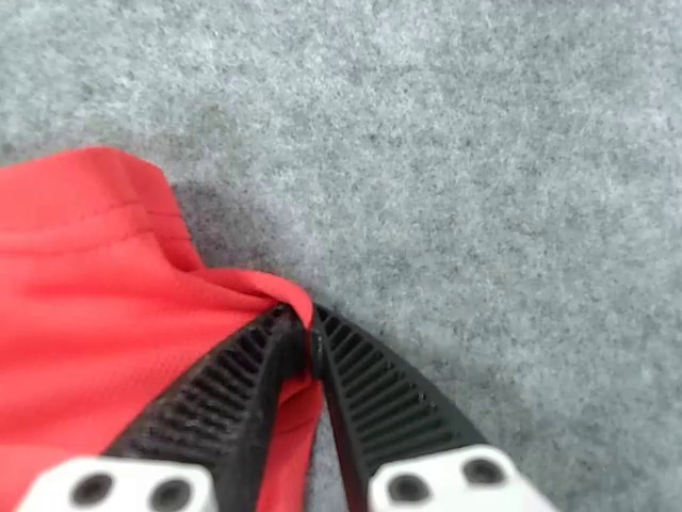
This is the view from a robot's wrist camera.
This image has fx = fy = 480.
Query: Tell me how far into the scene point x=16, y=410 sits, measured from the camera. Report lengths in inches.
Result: 5
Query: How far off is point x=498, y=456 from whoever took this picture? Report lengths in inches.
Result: 3
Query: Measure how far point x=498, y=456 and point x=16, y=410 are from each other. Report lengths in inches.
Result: 4
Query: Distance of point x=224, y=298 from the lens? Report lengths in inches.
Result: 5
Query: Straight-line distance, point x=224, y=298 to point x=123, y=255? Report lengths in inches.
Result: 1
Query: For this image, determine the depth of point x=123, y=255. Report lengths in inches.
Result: 5
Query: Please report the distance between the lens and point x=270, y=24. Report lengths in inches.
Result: 5
